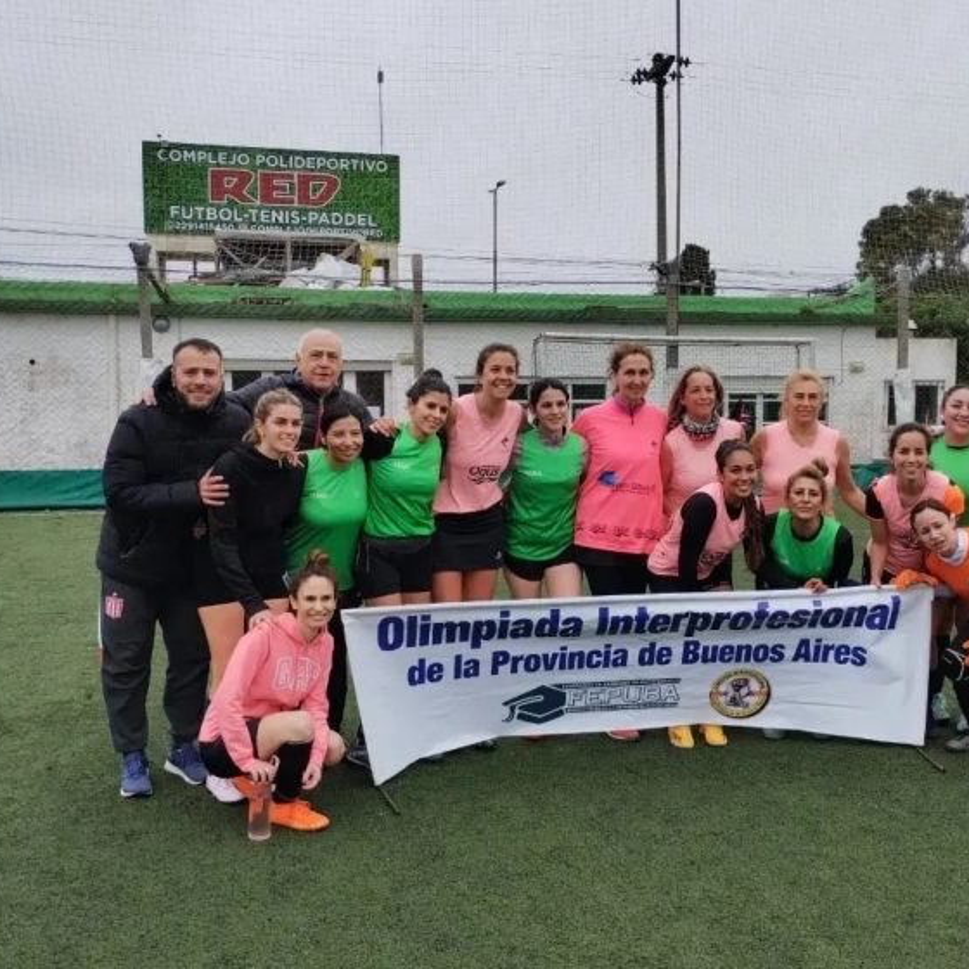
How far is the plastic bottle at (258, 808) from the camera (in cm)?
310.4
